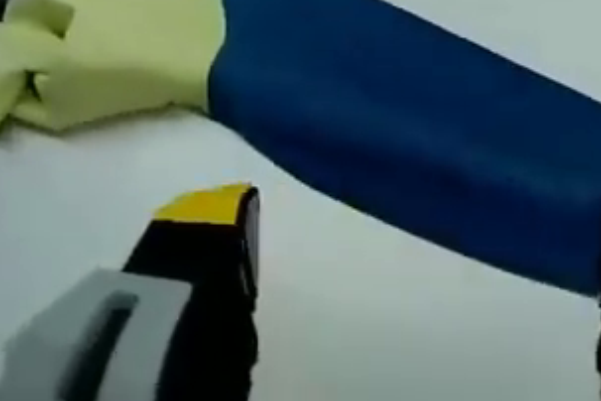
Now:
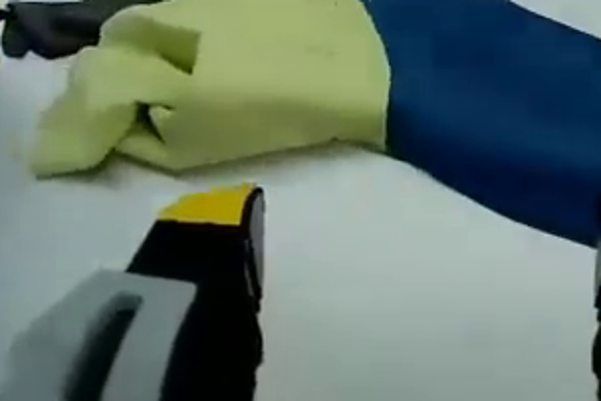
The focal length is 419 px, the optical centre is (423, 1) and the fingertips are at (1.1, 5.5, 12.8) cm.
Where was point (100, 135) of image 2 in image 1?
out of view
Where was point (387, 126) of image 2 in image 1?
[209, 91]
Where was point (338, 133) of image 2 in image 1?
[173, 98]
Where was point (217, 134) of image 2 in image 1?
[83, 97]
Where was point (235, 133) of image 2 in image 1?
[95, 97]
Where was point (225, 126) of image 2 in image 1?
[88, 89]
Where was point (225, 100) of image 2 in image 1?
[90, 66]
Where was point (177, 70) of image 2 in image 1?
[58, 40]
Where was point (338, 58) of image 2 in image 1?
[187, 32]
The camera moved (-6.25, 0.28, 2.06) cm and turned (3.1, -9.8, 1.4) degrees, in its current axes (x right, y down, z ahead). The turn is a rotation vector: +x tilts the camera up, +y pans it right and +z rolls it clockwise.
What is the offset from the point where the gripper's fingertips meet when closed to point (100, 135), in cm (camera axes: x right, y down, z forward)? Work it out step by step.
Match in image 1: out of view, so can't triangulate
Estimated depth ≈ 20.0 cm
Right of the camera ≈ -20.8 cm
Down from the camera ≈ 8.6 cm
Offset = (right, down, depth) - fingertips = (-20.8, 8.6, 20.0) - (1.1, 5.5, 12.8) = (-21.9, 3.1, 7.2) cm
Between the fingers? no
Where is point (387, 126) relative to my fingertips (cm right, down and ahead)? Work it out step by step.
Match in image 1: (209, 91)
Lens distortion: too large to triangulate
Estimated depth ≈ 20.9 cm
Right of the camera ≈ -1.8 cm
Down from the camera ≈ 6.4 cm
Offset = (right, down, depth) - fingertips = (-1.8, 6.4, 20.9) - (1.1, 5.5, 12.8) = (-2.9, 0.9, 8.1) cm
Between the fingers? no
